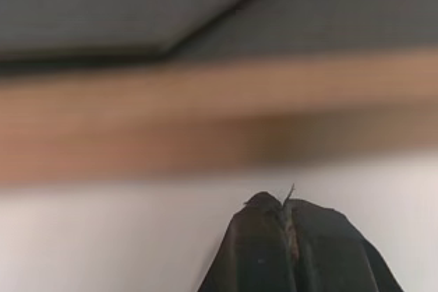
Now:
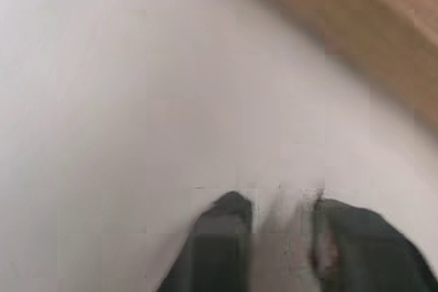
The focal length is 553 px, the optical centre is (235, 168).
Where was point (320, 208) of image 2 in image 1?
on the gripper
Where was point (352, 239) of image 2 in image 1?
on the gripper
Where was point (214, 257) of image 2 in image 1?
on the gripper
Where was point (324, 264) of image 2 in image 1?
on the gripper
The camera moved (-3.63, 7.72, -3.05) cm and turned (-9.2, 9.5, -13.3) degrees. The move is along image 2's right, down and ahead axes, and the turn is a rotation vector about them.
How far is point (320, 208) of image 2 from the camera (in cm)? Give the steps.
Match in image 1: it moves with the camera, so can't triangulate
Estimated depth ≈ 9.9 cm
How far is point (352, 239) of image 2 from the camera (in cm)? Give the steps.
Match in image 1: it moves with the camera, so can't triangulate
Estimated depth ≈ 7.8 cm
